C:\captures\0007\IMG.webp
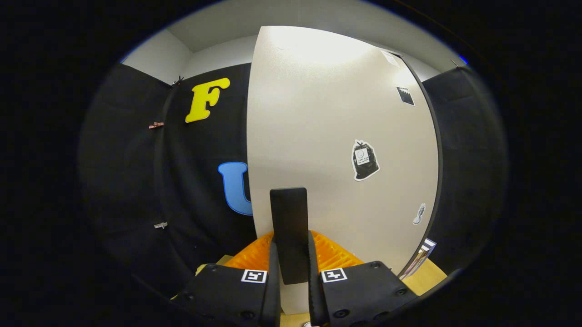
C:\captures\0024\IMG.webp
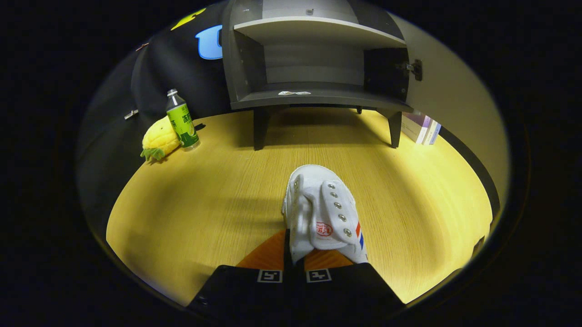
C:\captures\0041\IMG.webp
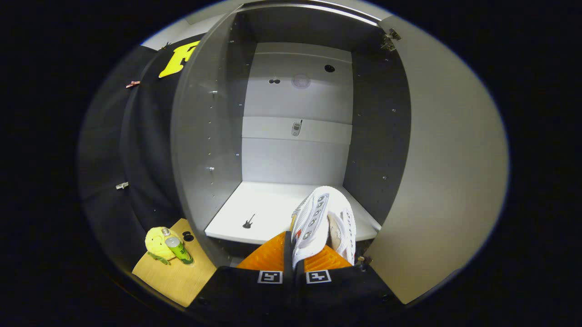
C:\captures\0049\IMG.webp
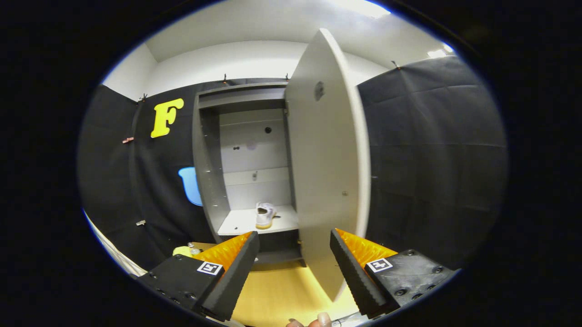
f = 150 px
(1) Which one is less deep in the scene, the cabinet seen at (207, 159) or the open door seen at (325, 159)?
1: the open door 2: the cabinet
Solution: 1
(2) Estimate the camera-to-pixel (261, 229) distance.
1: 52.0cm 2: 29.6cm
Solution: 1
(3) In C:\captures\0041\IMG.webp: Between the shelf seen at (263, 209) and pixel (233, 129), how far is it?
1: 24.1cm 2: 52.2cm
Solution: 1
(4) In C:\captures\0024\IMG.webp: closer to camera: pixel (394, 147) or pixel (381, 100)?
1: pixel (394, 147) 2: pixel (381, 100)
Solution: 2
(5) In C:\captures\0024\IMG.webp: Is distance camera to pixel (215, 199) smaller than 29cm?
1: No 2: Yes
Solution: 2
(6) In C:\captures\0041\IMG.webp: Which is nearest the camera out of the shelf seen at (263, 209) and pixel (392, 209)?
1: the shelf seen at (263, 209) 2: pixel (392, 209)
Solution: 2
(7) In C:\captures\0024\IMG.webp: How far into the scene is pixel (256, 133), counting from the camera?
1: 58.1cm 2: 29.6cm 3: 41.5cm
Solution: 2
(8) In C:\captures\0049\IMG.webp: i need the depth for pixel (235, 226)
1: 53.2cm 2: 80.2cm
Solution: 1
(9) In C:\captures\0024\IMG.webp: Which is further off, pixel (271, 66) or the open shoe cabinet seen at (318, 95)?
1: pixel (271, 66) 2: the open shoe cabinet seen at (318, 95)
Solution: 1
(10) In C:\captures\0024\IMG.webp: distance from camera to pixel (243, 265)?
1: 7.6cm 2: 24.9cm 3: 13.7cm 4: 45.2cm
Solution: 1
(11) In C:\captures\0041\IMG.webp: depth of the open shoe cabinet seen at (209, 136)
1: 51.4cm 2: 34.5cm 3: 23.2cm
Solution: 3
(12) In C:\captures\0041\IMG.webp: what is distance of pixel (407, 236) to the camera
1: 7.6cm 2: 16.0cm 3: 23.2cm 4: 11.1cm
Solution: 2
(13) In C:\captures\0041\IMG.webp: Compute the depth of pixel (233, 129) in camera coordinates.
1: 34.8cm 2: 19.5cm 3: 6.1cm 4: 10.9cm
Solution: 1
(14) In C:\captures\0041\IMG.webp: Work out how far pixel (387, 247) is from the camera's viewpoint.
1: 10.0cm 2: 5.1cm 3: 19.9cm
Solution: 3
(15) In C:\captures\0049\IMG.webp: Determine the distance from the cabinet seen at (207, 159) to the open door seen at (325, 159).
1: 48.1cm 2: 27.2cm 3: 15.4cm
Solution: 1
